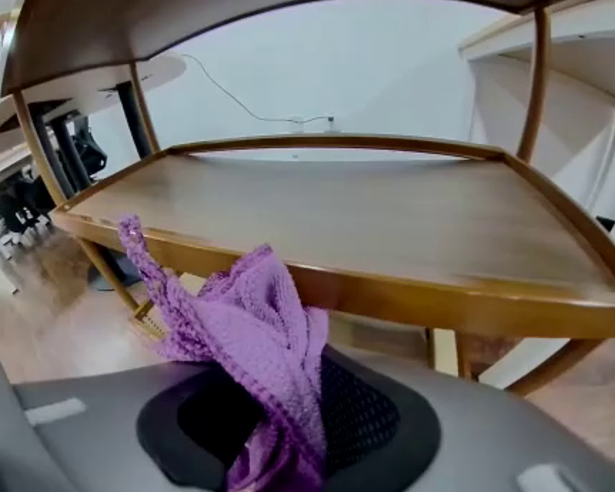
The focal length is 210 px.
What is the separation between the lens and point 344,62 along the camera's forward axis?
0.755 metres

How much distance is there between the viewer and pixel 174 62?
0.514 metres

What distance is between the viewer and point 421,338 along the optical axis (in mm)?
477

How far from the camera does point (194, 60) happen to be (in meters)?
0.888

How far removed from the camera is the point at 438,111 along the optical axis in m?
0.762

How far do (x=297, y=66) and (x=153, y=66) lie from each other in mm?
627

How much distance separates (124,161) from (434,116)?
2.686 metres

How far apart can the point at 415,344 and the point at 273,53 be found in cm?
126.7

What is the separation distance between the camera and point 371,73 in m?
0.755

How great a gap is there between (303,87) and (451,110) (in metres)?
0.683

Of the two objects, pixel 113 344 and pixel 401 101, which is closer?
pixel 113 344

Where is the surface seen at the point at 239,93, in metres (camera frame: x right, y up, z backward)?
(-0.367, 0.834, -0.990)

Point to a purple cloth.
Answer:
(256, 324)

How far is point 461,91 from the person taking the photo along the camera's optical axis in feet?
2.138

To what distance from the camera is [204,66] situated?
2.977 ft

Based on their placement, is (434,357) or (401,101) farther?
(401,101)

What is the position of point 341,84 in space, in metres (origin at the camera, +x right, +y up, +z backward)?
(0.162, 0.733, -0.838)

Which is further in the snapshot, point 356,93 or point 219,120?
point 219,120
